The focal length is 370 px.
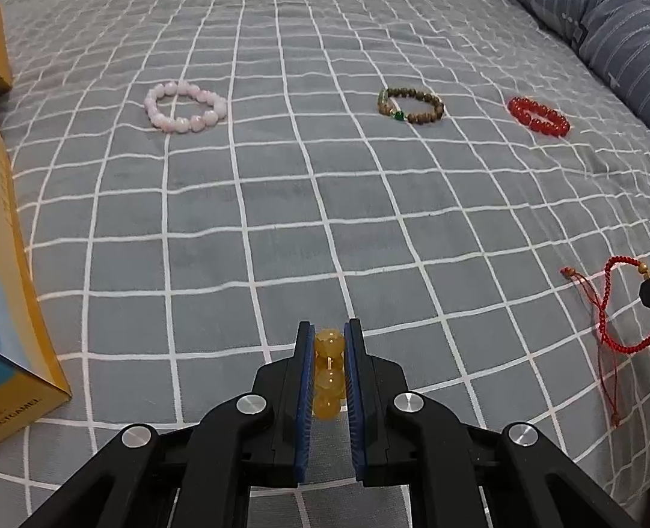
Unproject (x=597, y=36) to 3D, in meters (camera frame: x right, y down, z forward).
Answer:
(0.537, -0.438, 0.470)

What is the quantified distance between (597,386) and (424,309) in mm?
136

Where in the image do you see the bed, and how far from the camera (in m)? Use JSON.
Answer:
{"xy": [270, 224], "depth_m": 0.220}

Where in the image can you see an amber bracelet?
[329, 381]

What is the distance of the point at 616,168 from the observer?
0.323 meters

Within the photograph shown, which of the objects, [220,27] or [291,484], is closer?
[291,484]

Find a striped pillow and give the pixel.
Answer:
(637, 32)

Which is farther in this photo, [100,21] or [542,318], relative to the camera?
[100,21]

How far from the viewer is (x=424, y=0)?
0.558m

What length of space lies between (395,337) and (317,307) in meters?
0.045

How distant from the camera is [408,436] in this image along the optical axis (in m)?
0.071

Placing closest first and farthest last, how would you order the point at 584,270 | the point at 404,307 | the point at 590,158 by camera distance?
the point at 404,307, the point at 584,270, the point at 590,158

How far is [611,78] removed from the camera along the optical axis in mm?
478

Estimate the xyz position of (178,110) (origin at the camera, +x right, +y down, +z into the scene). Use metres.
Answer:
(-0.123, -0.127, 0.273)

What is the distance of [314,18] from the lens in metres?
0.427

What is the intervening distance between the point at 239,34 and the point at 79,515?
0.460 meters

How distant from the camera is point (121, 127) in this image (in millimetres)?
250

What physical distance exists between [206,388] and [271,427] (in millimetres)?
108

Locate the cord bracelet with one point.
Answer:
[613,309]

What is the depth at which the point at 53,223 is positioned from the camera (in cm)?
19.5

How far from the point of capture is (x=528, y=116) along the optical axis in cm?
33.6
